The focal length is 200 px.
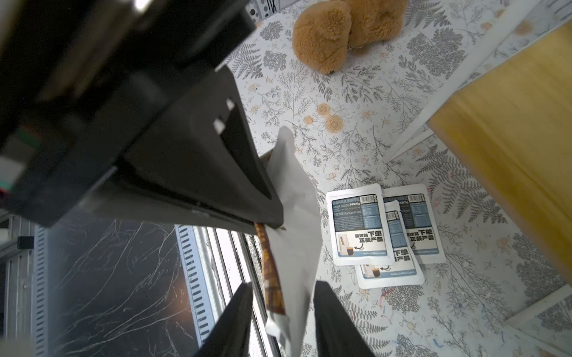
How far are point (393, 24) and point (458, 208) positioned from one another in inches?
14.21

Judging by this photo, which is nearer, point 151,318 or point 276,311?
point 276,311

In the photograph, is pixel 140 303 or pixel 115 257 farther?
pixel 115 257

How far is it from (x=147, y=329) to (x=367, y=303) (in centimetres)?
42.0

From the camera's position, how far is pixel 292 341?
0.080 m

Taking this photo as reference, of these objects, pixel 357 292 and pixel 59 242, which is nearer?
pixel 357 292

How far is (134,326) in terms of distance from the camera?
0.398 meters

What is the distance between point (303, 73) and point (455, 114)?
0.332 meters

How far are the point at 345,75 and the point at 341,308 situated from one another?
1.555 ft

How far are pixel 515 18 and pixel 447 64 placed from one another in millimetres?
368

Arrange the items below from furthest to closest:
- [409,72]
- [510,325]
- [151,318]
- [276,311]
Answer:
1. [409,72]
2. [151,318]
3. [510,325]
4. [276,311]

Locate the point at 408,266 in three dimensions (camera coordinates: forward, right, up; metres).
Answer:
(0.313, 0.197, -0.128)

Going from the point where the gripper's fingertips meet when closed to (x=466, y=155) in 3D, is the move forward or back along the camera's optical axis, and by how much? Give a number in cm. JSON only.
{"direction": "forward", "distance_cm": 11.7}

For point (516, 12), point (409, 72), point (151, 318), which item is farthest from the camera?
point (409, 72)

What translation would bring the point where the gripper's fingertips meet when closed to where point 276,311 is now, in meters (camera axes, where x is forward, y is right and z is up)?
(-0.015, -0.003, 0.001)

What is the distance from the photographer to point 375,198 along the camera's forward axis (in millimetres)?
343

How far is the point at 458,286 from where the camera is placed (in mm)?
317

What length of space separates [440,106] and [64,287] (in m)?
0.763

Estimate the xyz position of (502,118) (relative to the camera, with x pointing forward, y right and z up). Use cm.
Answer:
(21.3, 23.5, 6.0)

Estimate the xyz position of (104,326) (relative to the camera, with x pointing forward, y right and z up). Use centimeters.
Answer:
(41.1, -36.9, -28.4)

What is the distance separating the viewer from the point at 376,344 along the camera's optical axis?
319 mm

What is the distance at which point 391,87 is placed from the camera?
42.2 centimetres

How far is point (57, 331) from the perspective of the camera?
42.9 cm

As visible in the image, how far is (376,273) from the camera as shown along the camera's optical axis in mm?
332

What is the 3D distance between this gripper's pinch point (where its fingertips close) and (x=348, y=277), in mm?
301

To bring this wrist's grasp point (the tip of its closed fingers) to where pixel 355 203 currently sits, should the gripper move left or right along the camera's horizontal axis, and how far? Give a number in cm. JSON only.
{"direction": "right", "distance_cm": 12.8}

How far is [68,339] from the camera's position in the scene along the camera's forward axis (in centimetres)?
41.9
